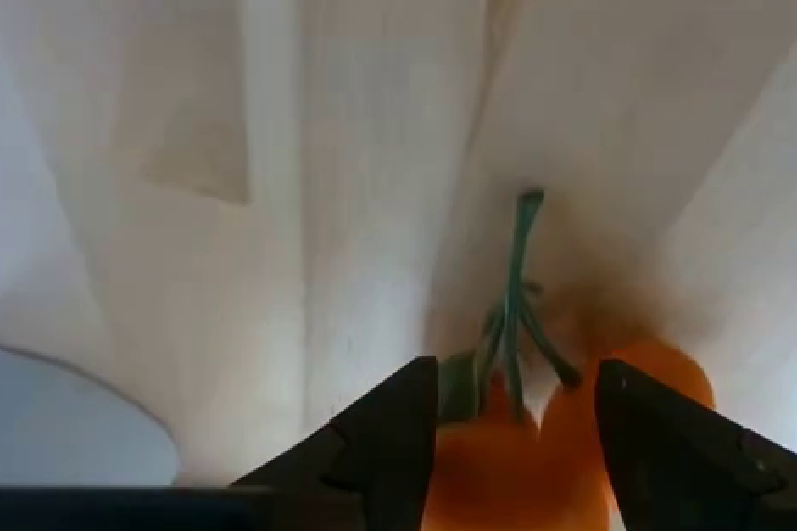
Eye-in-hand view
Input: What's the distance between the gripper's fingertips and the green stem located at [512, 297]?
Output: 3 centimeters.
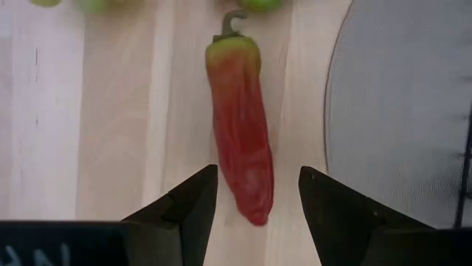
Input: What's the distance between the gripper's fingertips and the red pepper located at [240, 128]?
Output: 5 centimeters.
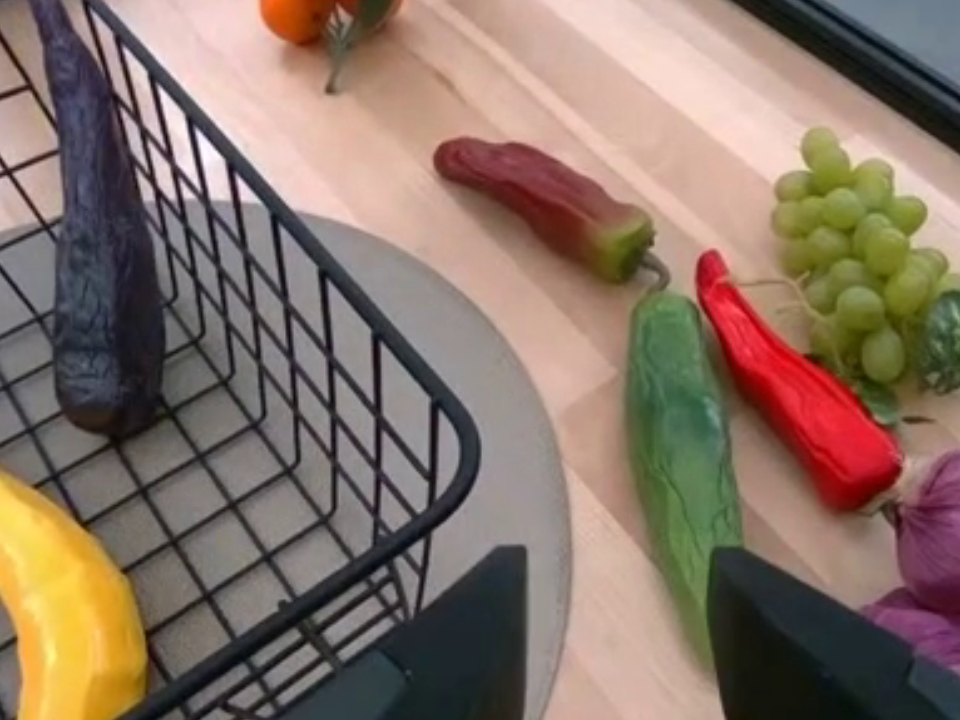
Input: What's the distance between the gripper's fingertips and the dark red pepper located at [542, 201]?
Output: 30 centimeters.
